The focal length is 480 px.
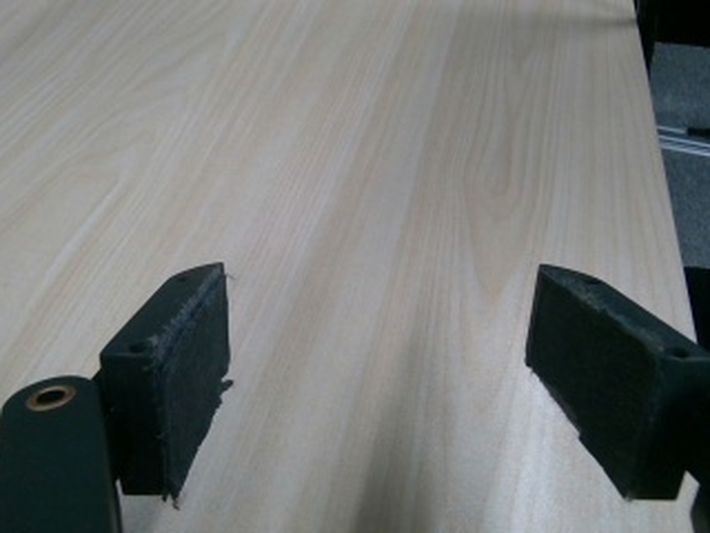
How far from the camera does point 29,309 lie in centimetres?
16.5

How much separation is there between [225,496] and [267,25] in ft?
0.846

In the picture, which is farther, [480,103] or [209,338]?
[480,103]

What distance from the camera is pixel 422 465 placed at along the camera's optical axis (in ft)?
0.460

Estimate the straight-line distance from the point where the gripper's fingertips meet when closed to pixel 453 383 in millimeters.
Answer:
58

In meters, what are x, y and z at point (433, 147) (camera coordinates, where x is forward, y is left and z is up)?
(0.223, -0.036, 0.055)

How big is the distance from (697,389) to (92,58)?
11.90 inches

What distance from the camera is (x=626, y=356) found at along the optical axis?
0.249 ft

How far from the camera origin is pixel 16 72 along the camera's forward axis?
0.821 ft

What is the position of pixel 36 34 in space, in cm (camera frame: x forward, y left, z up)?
(27.3, 18.6, 13.6)

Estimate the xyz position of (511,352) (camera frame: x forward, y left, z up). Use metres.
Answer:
(0.163, -0.052, -0.029)

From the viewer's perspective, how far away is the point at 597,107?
246 millimetres

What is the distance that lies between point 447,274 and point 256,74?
0.155m

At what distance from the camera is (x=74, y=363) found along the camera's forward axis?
0.505 ft

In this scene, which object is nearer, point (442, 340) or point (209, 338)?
point (209, 338)

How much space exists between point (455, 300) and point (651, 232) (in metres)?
0.090

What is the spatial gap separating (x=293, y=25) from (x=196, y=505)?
261 millimetres

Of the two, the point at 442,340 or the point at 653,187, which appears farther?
the point at 653,187

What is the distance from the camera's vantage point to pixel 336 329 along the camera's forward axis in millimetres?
165

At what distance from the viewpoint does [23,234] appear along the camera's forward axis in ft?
0.607

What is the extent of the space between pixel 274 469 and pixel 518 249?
0.394ft

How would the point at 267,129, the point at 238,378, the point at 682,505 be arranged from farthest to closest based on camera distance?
the point at 267,129
the point at 238,378
the point at 682,505

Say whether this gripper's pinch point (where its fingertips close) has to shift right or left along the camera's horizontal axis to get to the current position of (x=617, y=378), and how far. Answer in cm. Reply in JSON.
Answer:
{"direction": "right", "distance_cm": 3.6}

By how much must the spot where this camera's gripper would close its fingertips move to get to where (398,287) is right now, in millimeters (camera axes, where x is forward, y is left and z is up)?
(63, -10, 0)

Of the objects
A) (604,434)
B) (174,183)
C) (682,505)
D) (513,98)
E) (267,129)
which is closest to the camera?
(604,434)

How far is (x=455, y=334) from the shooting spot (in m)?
0.166

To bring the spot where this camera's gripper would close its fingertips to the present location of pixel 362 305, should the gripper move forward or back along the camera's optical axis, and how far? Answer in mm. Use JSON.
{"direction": "forward", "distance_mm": 58}
